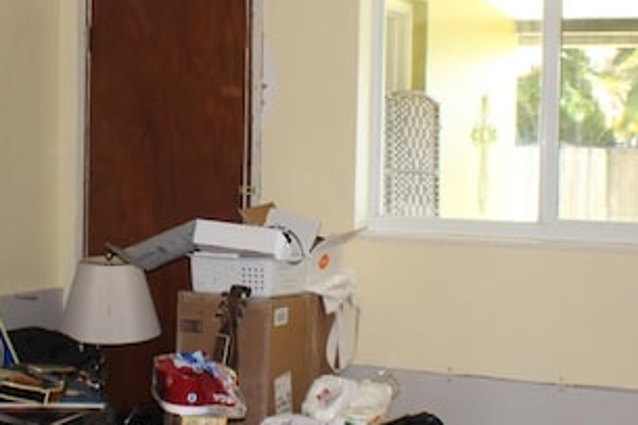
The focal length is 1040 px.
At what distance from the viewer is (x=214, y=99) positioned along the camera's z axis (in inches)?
160

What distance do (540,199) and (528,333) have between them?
49cm

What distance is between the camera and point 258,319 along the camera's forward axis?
341 centimetres

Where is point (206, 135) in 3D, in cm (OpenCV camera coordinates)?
(-45, -31, 409)

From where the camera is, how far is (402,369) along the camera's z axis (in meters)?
3.90

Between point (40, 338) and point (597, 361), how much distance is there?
2.04 metres

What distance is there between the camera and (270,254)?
3.46 m

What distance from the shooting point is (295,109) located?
13.1ft

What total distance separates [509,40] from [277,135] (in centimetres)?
94

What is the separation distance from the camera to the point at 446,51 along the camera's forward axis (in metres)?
4.01

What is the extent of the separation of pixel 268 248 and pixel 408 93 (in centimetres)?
98

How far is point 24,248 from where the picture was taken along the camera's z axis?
417 centimetres

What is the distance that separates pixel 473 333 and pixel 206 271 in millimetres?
1017

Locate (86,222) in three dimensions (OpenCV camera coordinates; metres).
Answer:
(-0.97, 0.04, 4.29)

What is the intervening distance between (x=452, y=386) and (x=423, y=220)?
2.06ft

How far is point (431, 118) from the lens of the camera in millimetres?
4024

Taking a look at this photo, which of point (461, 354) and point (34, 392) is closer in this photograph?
point (34, 392)

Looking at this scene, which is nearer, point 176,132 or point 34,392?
point 34,392

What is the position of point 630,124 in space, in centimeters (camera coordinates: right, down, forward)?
(111, -31, 379)

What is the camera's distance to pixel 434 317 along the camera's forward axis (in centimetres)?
387
